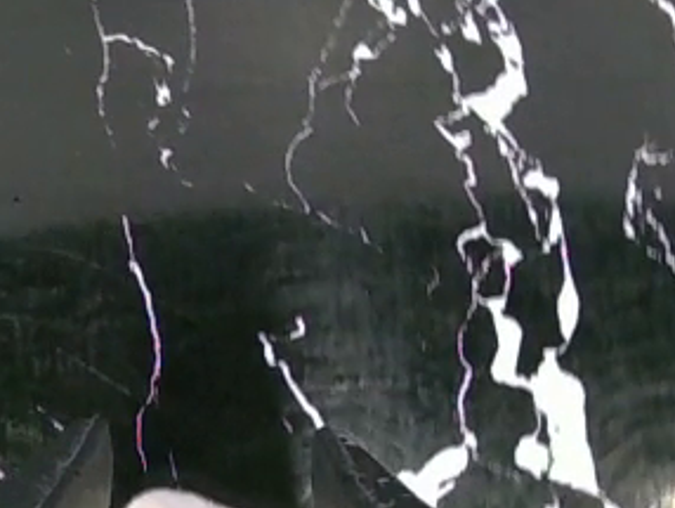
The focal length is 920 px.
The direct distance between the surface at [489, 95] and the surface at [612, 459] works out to 8.4cm.
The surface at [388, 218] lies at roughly 20.4cm from the camera.
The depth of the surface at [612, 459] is 20.6cm.
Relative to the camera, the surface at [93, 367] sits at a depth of 18.9cm.
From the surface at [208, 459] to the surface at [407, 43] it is 10.0cm.
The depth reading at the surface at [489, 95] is 21.0cm.
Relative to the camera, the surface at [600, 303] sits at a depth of 20.9cm.
